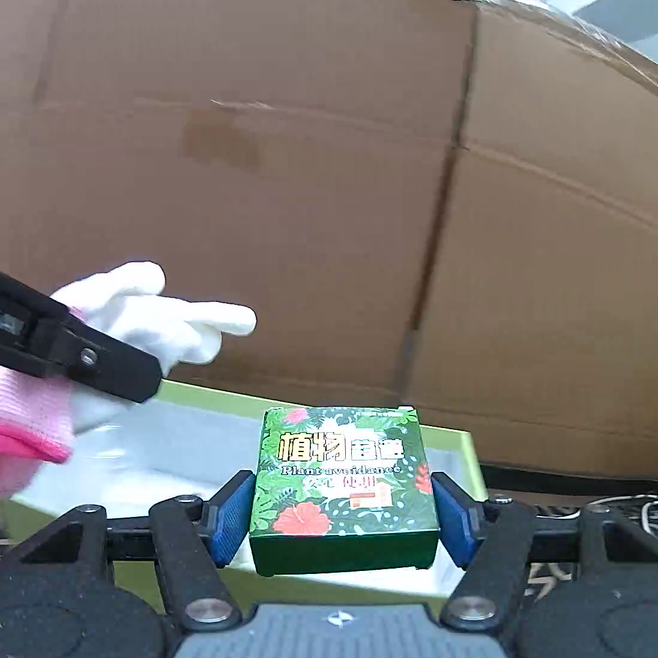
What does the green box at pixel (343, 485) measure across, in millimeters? 52 mm
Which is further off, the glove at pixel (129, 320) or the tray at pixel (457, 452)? The tray
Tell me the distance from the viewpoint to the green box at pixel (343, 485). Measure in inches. 5.0 in
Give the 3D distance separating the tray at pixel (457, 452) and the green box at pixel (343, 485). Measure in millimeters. 217 mm
